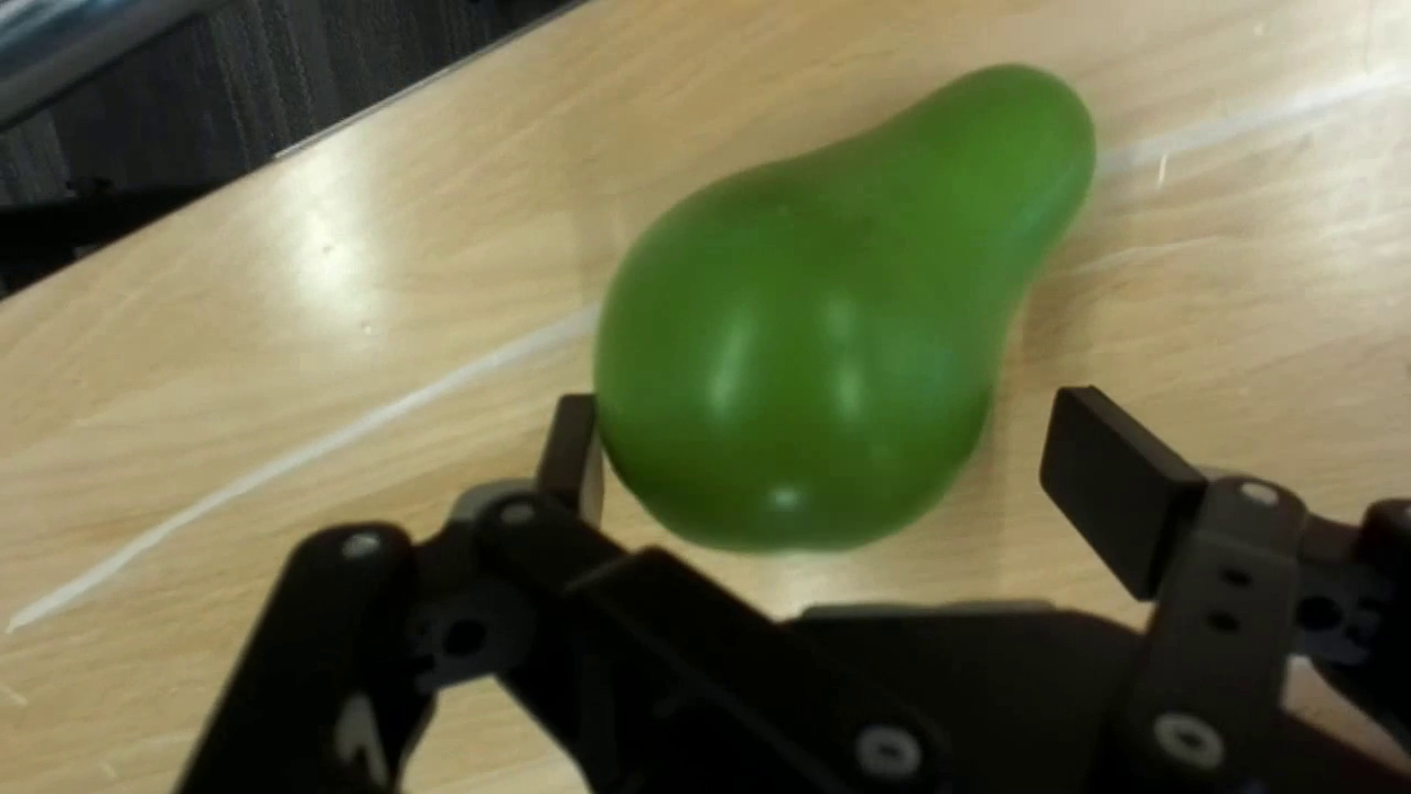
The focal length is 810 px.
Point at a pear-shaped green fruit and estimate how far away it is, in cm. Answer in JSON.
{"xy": [816, 290], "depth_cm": 11.8}
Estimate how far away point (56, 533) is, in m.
0.21
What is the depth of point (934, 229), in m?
0.13
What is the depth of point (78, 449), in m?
0.21
